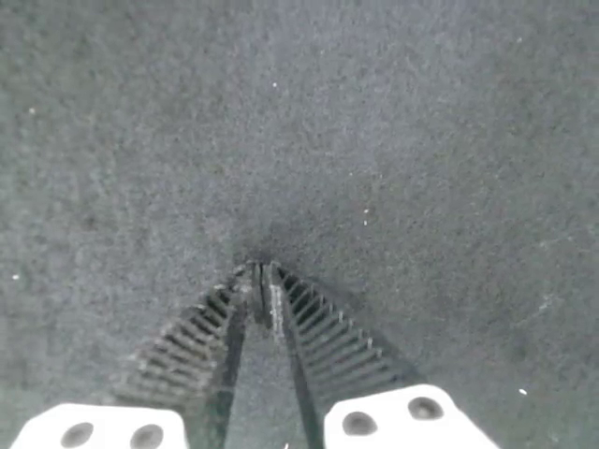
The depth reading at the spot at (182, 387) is 8.3 centimeters.
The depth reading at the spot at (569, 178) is 11.9 centimeters.
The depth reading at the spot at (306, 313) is 10.2 centimeters.
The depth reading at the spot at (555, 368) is 13.5 centimeters.
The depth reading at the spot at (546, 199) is 12.1 centimeters.
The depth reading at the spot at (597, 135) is 11.6 centimeters.
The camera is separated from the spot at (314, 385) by 8.5 centimeters.
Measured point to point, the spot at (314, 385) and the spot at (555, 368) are 9.4 centimeters apart.
